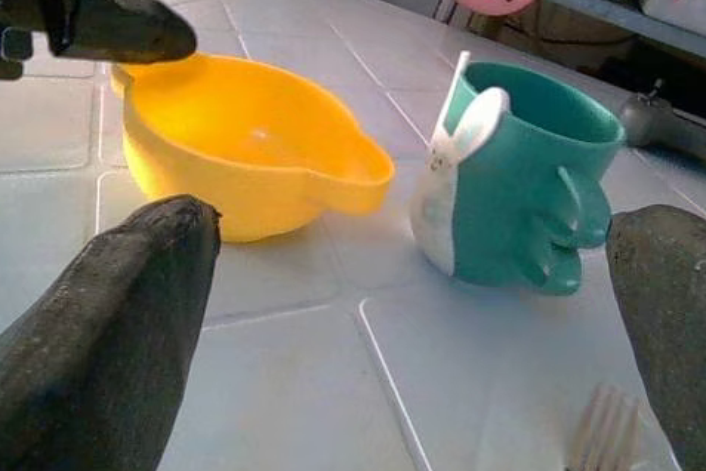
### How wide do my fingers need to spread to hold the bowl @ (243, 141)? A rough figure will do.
~110 millimeters

